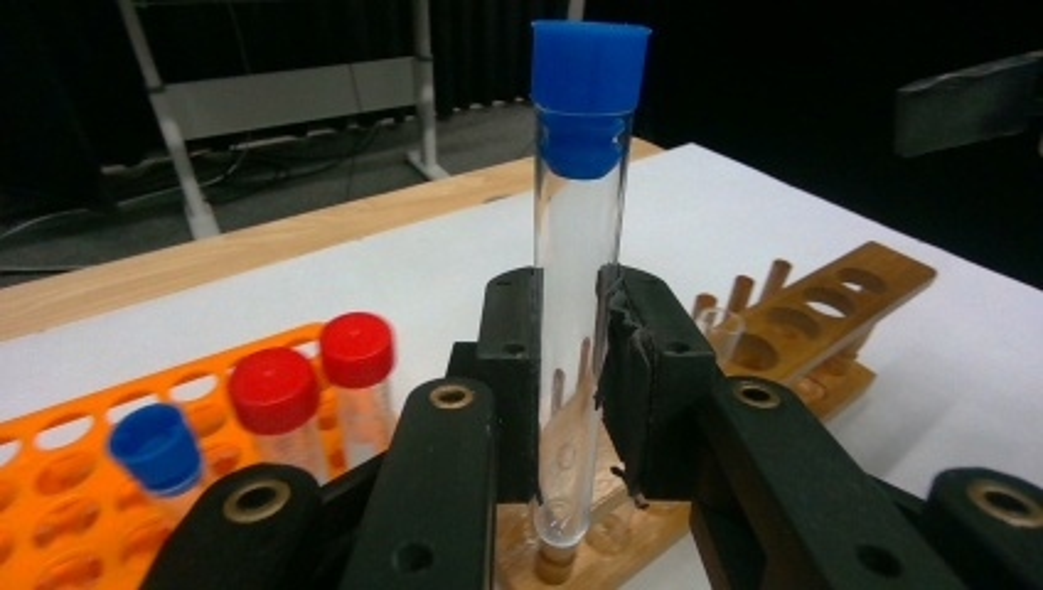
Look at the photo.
I'm trying to figure out if the blue cap at (153, 448) or the blue-capped tube at (589, 55) is closer to the camera. Which? Format: JSON
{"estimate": "blue-capped tube"}
how long the blue cap at (153, 448) in real life
In mm, please. Format: JSON
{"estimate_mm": 22}
Camera-to-red cap at (274, 384) range? In mm, please. Format: JSON
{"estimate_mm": 128}
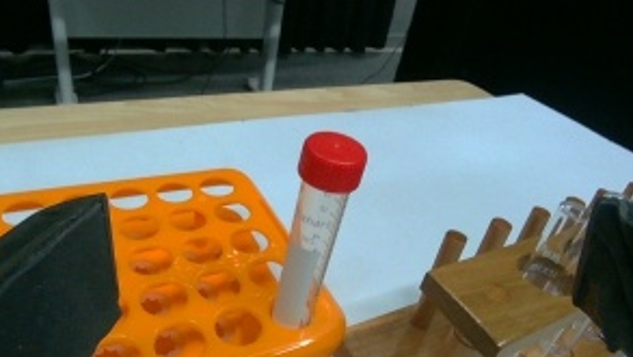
Camera-to-red cap at (333, 156) range? In mm, please. Format: JSON
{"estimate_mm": 143}
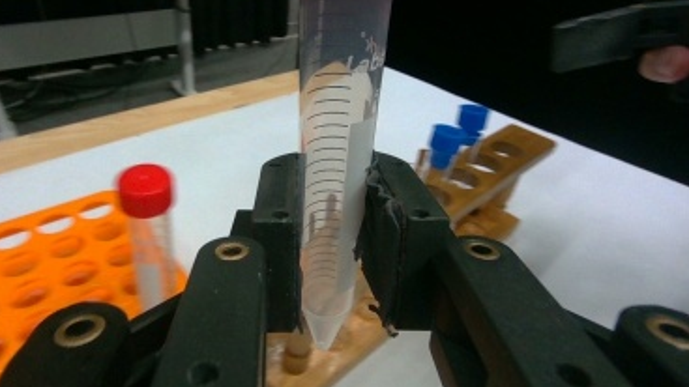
Camera-to-red cap at (146, 178) range? In mm, please. Format: JSON
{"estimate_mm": 149}
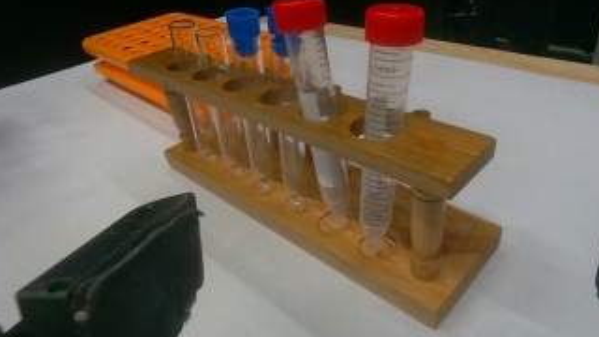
Camera-to-blue cap at (240, 15) range? In mm, please. Format: JSON
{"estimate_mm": 199}
